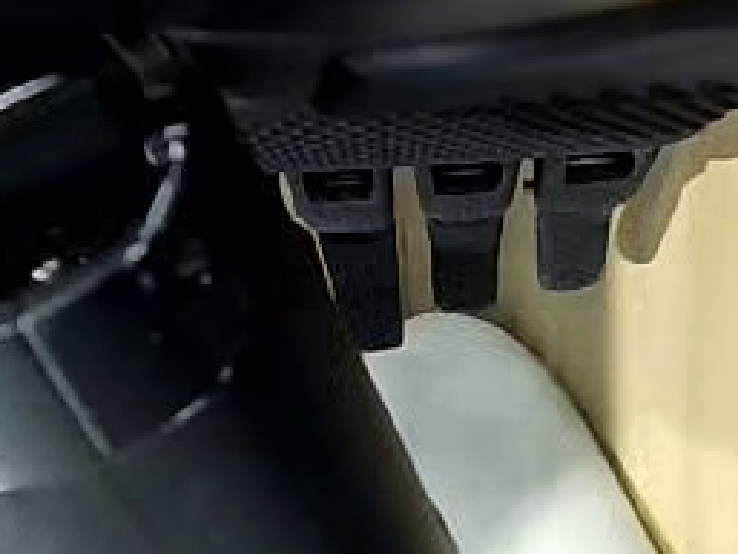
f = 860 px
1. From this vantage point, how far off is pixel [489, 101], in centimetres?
About 6.5 cm
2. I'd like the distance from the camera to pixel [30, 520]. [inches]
About 2.3 in
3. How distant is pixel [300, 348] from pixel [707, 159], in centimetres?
About 12.0 cm
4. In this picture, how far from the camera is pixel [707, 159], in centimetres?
About 16.0 cm
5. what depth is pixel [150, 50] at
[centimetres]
About 5.6 cm
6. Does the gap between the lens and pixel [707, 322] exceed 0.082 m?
Yes
